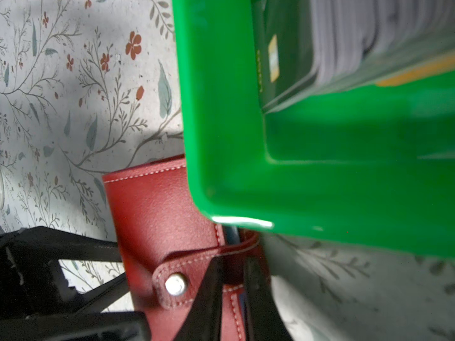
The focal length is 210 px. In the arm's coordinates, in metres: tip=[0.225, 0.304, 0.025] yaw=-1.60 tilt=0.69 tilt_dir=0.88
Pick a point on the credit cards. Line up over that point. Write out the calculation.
Credit cards: pixel (401, 12)
Going straight down, the gripper lands at: (232, 268)
Offset right in the picture ≈ 0.054 m
Offset up in the picture ≈ 0.074 m
Picture right, in the arm's axes = (cos(yaw), sin(yaw)) = (cos(-1.60), sin(-1.60)) = (-0.029, -1.000)
Picture up, in the arm's axes = (-sin(yaw), cos(yaw)) = (1.000, -0.029)
Move = offset right · picture right + offset up · picture up = 0.054 · (-0.029, -1.000) + 0.074 · (1.000, -0.029) = (0.072, -0.056) m
Goal = tip + move = (0.225, 0.304) + (0.072, -0.056) = (0.297, 0.248) m
Distance to move = √(0.072² + (-0.056)²) = 0.091 m
Lined up before moving (within 0.02 m)? 0.091 ≥ 0.02, so no
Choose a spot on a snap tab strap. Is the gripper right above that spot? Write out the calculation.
Snap tab strap: pixel (204, 254)
Going straight down, the gripper lands at: (232, 268)
Offset right in the picture ≈ -0.010 m
Offset up in the picture ≈ 0.007 m
Picture right, in the arm's axes = (cos(yaw), sin(yaw)) = (cos(-1.60), sin(-1.60)) = (-0.029, -1.000)
Picture up, in the arm's axes = (-sin(yaw), cos(yaw)) = (1.000, -0.029)
Move = offset right · picture right + offset up · picture up = -0.010 · (-0.029, -1.000) + 0.007 · (1.000, -0.029) = (0.007, 0.010) m
Goal = tip + move = (0.225, 0.304) + (0.007, 0.010) = (0.232, 0.314) m
Distance to move = √(0.007² + 0.010²) = 0.012 m
Lined up (within 0.02 m)? 0.012 < 0.02, so yes
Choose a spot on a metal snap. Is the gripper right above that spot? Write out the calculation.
Metal snap: pixel (176, 284)
Going straight down, the gripper lands at: (232, 268)
Offset right in the picture ≈ -0.022 m
Offset up in the picture ≈ -0.008 m
Picture right, in the arm's axes = (cos(yaw), sin(yaw)) = (cos(-1.60), sin(-1.60)) = (-0.029, -1.000)
Picture up, in the arm's axes = (-sin(yaw), cos(yaw)) = (1.000, -0.029)
Move = offset right · picture right + offset up · picture up = -0.022 · (-0.029, -1.000) + (-0.008) · (1.000, -0.029) = (-0.007, 0.022) m
Goal = tip + move = (0.225, 0.304) + (-0.007, 0.022) = (0.218, 0.326) m
Distance to move = √((-0.007)² + 0.022²) = 0.023 m
Lined up (within 0.02 m)? 0.023 ≥ 0.02, so no
